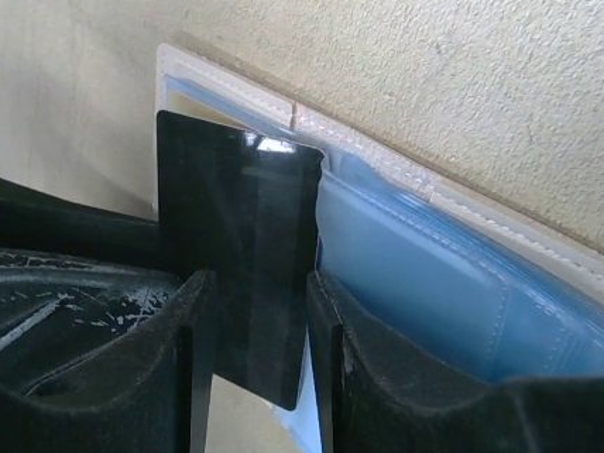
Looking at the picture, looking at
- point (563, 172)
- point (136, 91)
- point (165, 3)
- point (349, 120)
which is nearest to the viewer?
point (563, 172)

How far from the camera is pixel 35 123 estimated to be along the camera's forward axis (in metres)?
0.27

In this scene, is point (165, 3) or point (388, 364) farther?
point (165, 3)

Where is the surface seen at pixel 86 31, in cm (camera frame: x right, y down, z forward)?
(-8.4, -7.6, 20.9)

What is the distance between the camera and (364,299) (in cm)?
14.1

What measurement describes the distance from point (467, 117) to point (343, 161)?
32mm

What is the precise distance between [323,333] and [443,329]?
1.28 inches

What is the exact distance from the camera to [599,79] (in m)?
0.10

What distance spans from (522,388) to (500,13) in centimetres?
8.7

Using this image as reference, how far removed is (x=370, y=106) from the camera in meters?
0.13

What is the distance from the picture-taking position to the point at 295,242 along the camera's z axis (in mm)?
149

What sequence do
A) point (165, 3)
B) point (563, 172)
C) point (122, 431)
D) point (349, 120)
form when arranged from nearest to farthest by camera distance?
point (122, 431)
point (563, 172)
point (349, 120)
point (165, 3)

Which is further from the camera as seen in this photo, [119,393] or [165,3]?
[165,3]

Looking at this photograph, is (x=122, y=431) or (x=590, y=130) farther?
(x=590, y=130)

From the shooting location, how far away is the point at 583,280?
0.347 ft

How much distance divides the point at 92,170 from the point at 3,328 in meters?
0.10

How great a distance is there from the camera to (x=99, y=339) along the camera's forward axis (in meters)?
0.16

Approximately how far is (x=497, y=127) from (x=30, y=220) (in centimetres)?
13.5

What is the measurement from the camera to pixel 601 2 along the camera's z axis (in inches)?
3.60

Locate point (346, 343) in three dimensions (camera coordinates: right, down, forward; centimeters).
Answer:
(0.7, 2.0, 9.4)

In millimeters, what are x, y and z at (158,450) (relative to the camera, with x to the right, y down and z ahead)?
(-18, 29, 69)

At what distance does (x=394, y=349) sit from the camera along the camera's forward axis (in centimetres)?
9.2

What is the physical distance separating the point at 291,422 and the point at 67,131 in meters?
0.16
